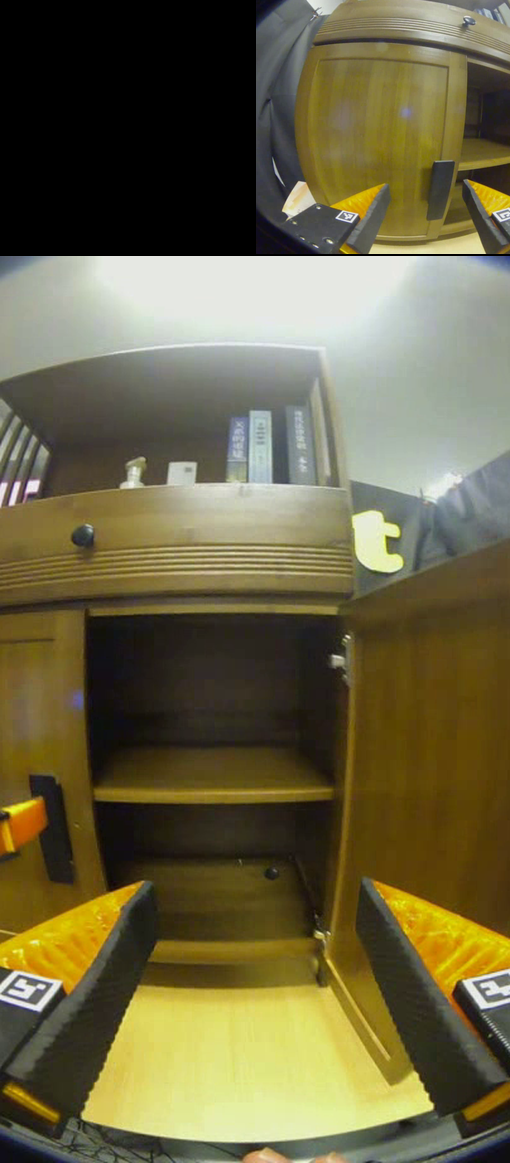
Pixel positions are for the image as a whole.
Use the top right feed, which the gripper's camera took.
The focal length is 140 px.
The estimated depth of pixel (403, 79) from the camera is 16 cm.
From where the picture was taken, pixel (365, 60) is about 16 cm away.
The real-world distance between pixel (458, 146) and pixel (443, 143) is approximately 2 cm.
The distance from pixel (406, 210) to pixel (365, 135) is 16 cm.
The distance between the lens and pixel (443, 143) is 17 cm.
